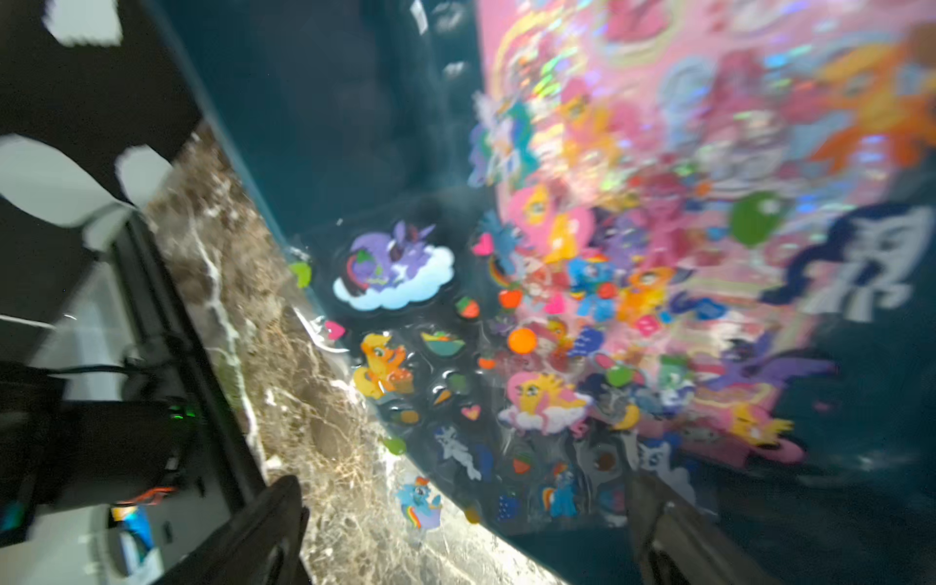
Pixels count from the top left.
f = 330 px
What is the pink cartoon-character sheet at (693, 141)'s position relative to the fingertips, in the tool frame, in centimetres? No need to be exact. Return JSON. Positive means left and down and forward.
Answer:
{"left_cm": -6, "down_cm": -8, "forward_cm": 3}
